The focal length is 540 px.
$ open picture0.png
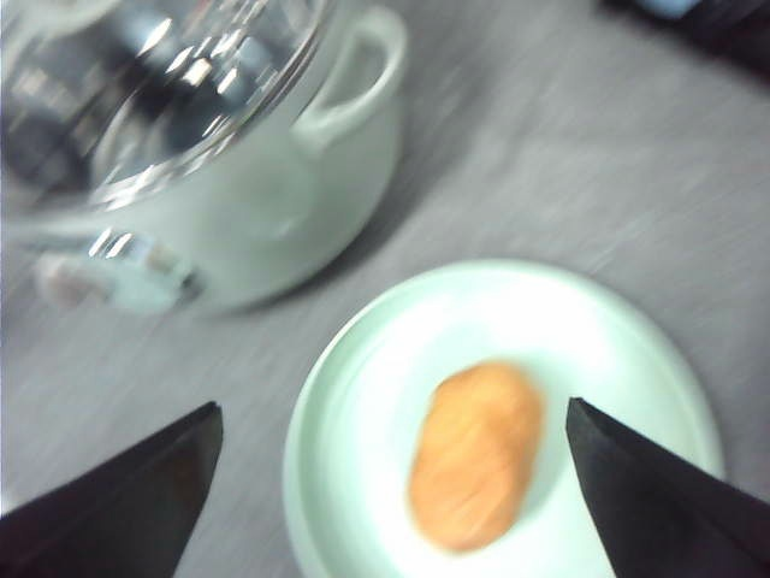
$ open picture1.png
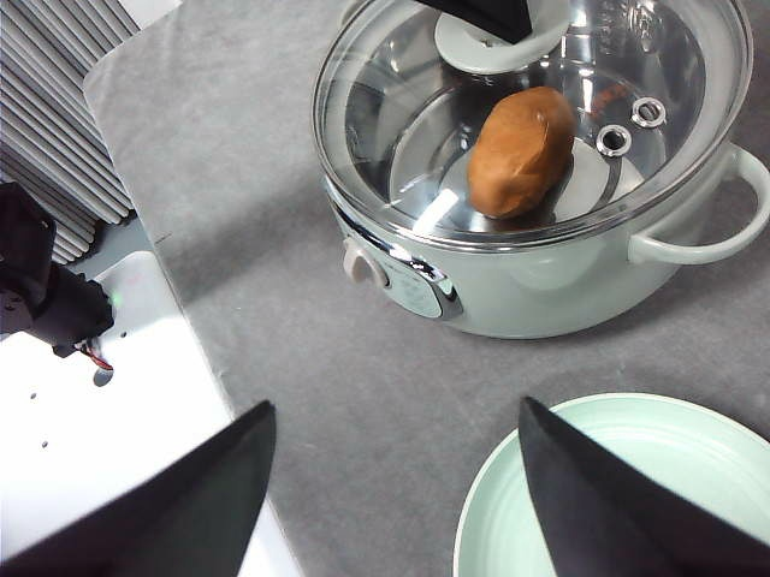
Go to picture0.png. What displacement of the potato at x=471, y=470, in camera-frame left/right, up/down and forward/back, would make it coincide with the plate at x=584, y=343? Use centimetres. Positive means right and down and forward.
+6.7, -4.7, +5.8
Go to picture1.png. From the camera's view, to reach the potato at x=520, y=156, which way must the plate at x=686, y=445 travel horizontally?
left
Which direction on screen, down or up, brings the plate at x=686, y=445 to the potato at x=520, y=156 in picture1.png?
up
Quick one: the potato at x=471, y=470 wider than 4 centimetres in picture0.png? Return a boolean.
true
